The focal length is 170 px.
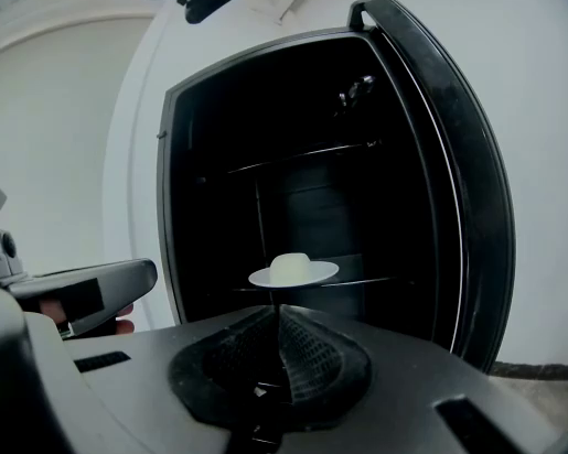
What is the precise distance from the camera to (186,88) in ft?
0.71

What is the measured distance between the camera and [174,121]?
0.22 m

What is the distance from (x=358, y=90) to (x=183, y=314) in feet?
1.46

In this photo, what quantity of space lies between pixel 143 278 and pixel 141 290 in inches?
0.42

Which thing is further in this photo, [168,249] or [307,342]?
[168,249]

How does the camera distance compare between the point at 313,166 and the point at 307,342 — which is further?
the point at 313,166

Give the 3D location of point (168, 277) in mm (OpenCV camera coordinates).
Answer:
(-179, 80, 221)

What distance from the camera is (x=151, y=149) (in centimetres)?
50.2

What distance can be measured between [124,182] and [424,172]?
2.602 ft

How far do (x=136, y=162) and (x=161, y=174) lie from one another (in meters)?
0.46

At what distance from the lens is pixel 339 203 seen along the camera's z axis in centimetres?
46.9

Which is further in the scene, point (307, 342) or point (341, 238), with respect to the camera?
point (341, 238)

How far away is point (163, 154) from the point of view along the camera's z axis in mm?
223

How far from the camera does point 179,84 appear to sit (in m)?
0.22

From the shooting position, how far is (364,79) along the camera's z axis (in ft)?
0.62

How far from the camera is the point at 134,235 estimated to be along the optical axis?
0.46 metres

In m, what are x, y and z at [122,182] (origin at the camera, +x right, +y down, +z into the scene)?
(-0.580, -0.159, 0.440)

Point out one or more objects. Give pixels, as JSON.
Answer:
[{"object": "plate", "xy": [320, 276]}]
